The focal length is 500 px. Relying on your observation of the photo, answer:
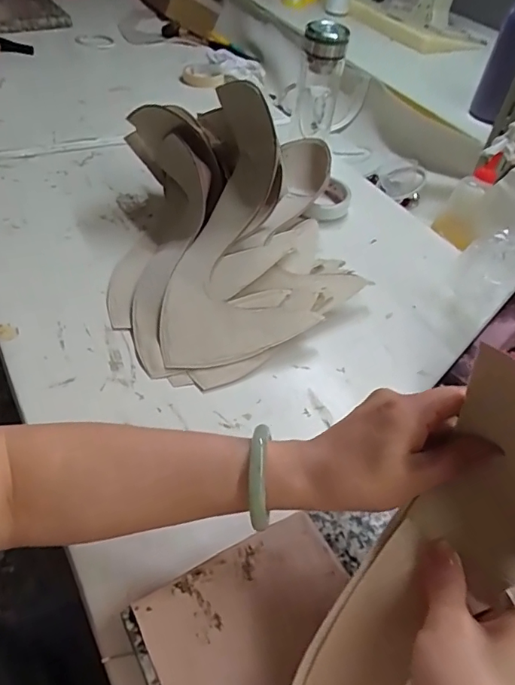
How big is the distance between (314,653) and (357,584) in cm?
4.7

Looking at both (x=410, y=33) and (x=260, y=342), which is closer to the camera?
(x=260, y=342)

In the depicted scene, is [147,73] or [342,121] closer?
[342,121]

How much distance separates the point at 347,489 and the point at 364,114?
0.907 m

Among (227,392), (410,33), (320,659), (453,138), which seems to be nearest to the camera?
(320,659)

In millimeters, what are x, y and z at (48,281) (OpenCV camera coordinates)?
(-253, -74, 604)

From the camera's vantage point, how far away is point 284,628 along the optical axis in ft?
1.138

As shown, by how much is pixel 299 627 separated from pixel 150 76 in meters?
1.168

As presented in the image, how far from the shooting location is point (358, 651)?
300 mm

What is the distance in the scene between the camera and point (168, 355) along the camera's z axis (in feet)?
1.724

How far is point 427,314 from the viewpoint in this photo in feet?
2.093

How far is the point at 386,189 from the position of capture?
0.887 m

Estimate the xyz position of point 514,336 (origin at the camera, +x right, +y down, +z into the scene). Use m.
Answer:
(0.258, -0.006, 0.505)

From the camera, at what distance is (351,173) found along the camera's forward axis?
3.000 feet

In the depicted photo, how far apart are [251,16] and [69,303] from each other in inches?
42.53

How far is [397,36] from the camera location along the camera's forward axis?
111.4 centimetres

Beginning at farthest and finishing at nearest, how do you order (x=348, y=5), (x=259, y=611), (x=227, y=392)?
(x=348, y=5), (x=227, y=392), (x=259, y=611)

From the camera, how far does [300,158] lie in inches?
29.07

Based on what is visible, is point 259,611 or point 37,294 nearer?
point 259,611

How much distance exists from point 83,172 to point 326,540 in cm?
66.1

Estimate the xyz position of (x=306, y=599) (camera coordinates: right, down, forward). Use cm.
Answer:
(3.5, 18.5, 36.0)

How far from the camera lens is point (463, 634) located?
0.258 meters

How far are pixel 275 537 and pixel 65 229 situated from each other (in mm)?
514
